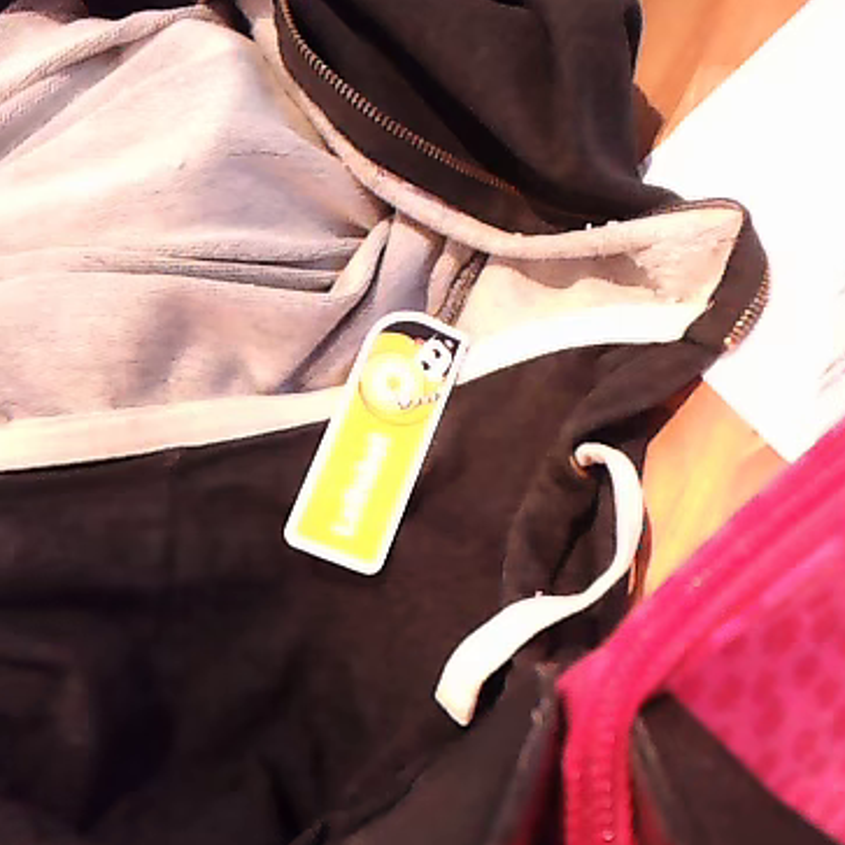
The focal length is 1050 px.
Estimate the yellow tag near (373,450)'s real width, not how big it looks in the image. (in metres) About 0.036 metres
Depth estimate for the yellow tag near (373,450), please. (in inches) About 15.1 inches
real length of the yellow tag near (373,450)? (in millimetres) About 100 millimetres
